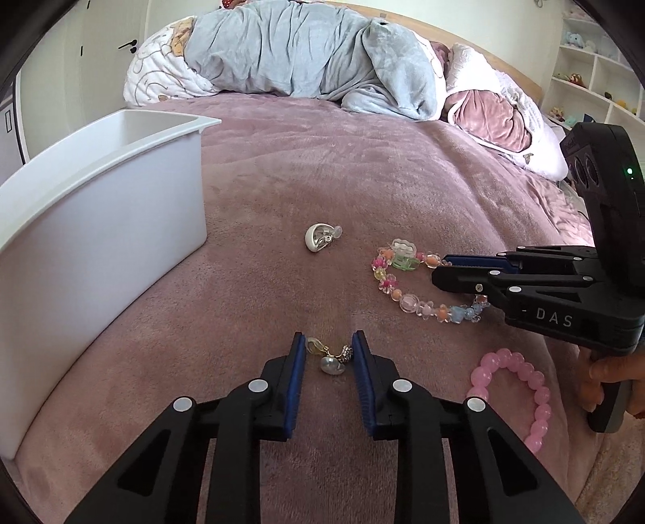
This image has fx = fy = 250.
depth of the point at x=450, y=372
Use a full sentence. The camera is separated from the point at x=450, y=372 by 11.4 centimetres.
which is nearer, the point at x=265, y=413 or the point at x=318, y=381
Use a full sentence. The nearer to the camera, of the point at x=265, y=413 and the point at x=318, y=381, is the point at x=265, y=413.
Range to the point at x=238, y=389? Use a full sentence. The camera is separated from the point at x=238, y=389 by 7.5 centimetres.
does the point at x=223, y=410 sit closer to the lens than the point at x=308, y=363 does yes
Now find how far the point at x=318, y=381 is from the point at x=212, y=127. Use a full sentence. The direct distance between the point at x=212, y=127 and the point at x=318, y=381 works out to 46.9 centimetres.
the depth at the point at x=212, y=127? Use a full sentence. In camera coordinates, the point at x=212, y=127 has a depth of 36.8 centimetres.
